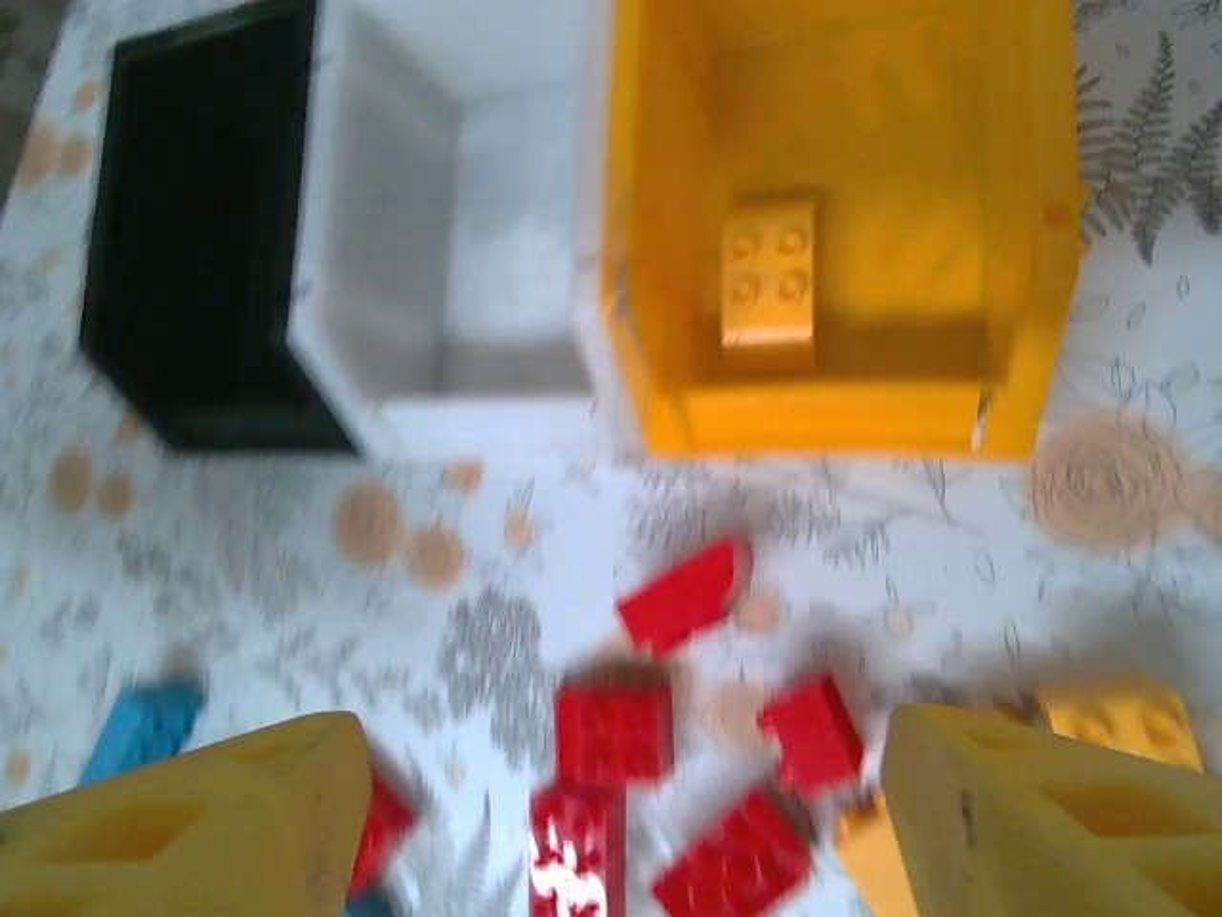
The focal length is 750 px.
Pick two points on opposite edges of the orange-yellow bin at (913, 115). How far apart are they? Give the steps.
Actual size ≈ 12.4 cm
Opposite edges: (604, 229), (1075, 229)
Size in the image = 1075 - 604 = 471 px
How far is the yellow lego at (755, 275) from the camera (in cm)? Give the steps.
Actual size ≈ 3.1 cm
Opposite edges: (722, 275), (812, 275)
Size in the image = 812 - 722 = 90 px
Distance = focal length · actual size / size in the image = 750 · 3.1 / 90 = 25.8 cm
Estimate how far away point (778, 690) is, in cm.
26.7
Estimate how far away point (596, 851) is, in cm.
26.6
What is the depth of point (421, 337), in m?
0.322
